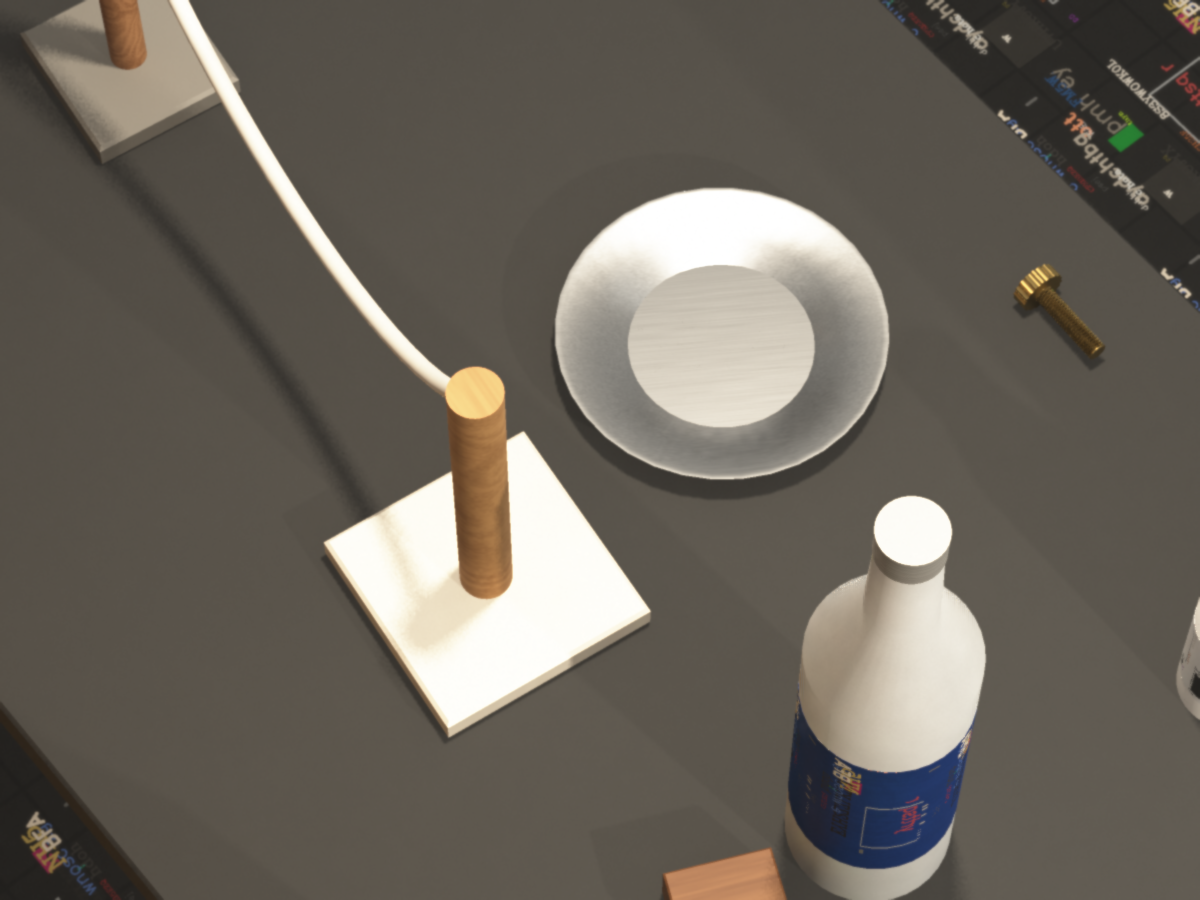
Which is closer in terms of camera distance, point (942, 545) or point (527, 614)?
point (942, 545)

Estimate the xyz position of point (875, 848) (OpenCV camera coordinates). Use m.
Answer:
(0.121, 0.174, 1.732)

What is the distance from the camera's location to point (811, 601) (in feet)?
6.097

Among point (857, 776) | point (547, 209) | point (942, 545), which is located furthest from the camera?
point (547, 209)

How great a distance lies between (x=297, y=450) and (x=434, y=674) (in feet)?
0.469

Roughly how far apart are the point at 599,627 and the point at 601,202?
0.239 meters

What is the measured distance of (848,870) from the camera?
1.760 metres

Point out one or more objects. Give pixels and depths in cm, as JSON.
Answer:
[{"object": "plate", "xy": [722, 333], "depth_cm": 192.1}]

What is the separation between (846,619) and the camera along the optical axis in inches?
63.29

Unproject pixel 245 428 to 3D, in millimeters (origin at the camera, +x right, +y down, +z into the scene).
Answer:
(-170, -10, 1901)

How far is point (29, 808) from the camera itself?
2.683m

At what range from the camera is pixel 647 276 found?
6.339ft

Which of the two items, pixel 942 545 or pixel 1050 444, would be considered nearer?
pixel 942 545

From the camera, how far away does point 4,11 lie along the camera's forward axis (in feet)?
6.603

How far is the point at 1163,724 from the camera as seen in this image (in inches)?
72.01

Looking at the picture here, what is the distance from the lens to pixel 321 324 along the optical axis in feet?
6.325

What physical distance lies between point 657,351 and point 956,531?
170 millimetres

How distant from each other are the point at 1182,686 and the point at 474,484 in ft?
1.144
